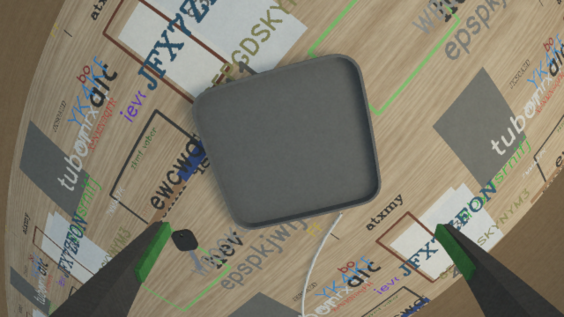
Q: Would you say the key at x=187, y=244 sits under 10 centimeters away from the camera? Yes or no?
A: No
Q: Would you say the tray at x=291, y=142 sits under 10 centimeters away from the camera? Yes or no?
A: No
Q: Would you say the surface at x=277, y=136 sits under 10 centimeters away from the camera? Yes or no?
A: No
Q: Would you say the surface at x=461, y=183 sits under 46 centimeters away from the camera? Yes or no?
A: Yes
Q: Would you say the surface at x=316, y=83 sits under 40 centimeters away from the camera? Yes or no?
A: Yes
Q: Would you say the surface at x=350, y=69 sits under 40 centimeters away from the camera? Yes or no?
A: Yes
